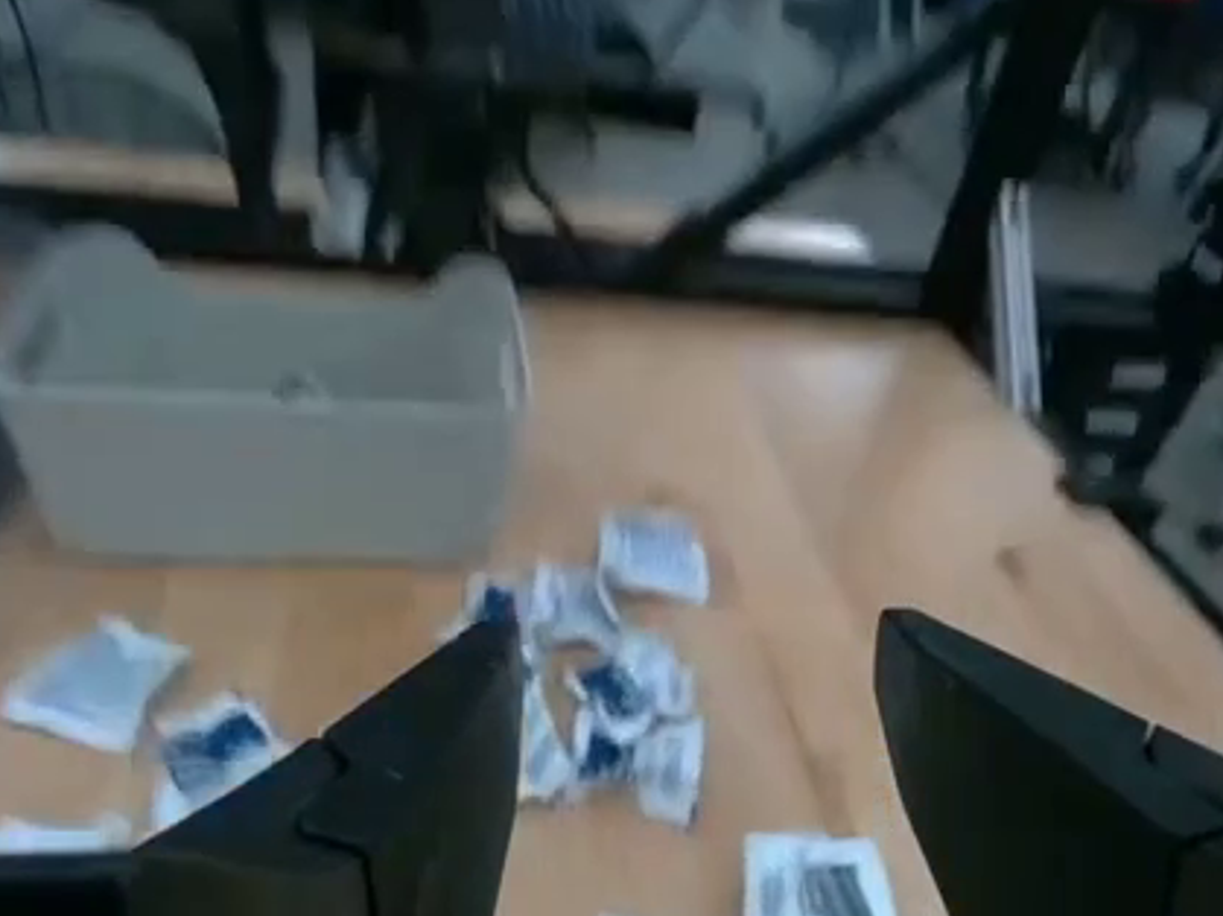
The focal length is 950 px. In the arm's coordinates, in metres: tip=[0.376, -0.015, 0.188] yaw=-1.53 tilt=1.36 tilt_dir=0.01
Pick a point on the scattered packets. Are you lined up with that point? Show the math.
Scattered packets: pixel (605, 687)
Going straight down, the gripper lands: below the picture
Gap right in the picture: about 0.016 m
Gap up in the picture: about 0.173 m
Picture right, in the arm's axes = (cos(yaw), sin(yaw)) = (cos(-1.53), sin(-1.53)) = (0.041, -0.999)
Picture up, in the arm's axes = (-sin(yaw), cos(yaw)) = (0.999, 0.041)
Move = gap right * picture right + gap up * picture up = 0.016 * (0.041, -0.999) + 0.173 * (0.999, 0.041) = (0.173, -0.009) m
Target = tip + move = (0.376, -0.015) + (0.173, -0.009) = (0.549, -0.024) m
Length of the move = sqrt(0.173^2 + (-0.009)^2) = 0.173 m
Lined up (within 0.02 m)? 0.173 >= 0.02, so no
